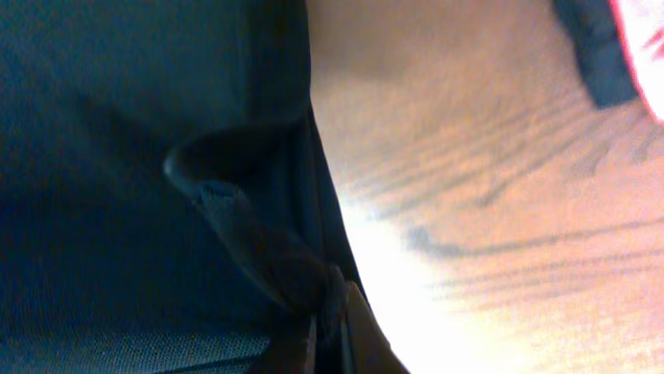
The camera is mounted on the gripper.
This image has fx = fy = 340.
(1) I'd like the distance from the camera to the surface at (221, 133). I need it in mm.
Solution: It's about 194 mm away.
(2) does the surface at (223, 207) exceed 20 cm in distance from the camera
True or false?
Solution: false
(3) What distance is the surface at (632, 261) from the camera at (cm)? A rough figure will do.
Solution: Depth: 26 cm.
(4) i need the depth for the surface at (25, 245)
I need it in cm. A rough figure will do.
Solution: About 17 cm from the camera.
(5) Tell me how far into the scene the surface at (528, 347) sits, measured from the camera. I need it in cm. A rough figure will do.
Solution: The depth is 28 cm.
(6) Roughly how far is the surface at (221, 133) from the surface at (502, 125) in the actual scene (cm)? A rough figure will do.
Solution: Close to 18 cm.
